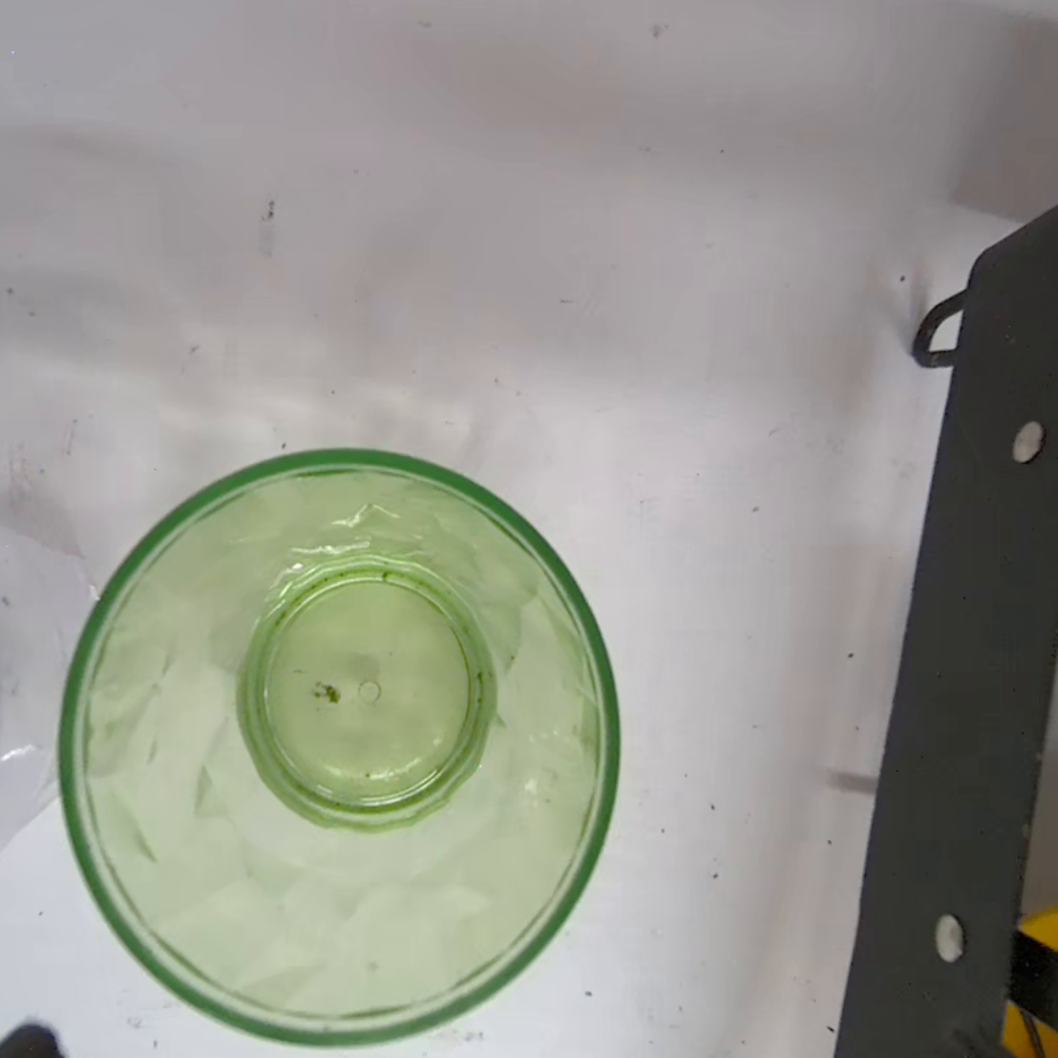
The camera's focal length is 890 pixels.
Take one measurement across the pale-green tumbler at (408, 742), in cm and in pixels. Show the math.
True size ~ 8.3 cm
Edges: (60, 764), (616, 729)
Size in the image = sqrt((616 - 60)**2 + (764 - 729)**2) = 557 px
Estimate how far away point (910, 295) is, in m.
0.24
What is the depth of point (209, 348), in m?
0.22
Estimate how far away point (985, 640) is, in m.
0.18
